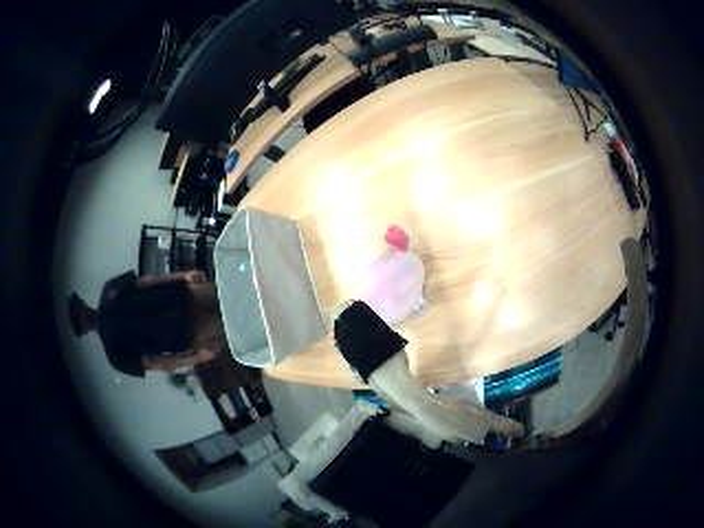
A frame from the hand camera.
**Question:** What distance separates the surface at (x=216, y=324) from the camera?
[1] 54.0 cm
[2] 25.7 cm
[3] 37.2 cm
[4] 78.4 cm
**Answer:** 4

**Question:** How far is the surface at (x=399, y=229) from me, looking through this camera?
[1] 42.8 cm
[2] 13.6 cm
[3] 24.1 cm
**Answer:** 3

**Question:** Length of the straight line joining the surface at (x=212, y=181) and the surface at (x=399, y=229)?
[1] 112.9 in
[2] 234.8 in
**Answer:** 1

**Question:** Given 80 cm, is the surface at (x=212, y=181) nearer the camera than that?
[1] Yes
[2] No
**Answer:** 2

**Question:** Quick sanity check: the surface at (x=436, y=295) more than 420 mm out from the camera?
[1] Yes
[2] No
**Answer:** 2

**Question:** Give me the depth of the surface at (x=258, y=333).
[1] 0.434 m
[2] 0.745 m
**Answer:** 1

